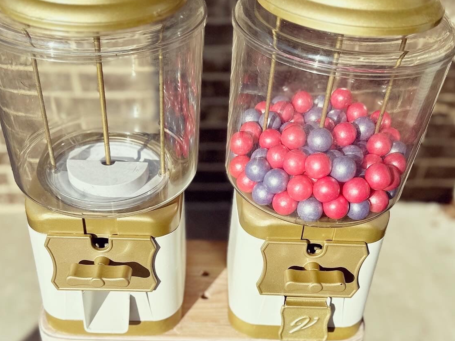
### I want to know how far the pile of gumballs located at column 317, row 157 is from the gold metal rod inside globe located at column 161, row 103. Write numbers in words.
six inches

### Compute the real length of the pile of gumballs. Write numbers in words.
seven inches

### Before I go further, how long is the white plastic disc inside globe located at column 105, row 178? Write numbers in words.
five inches

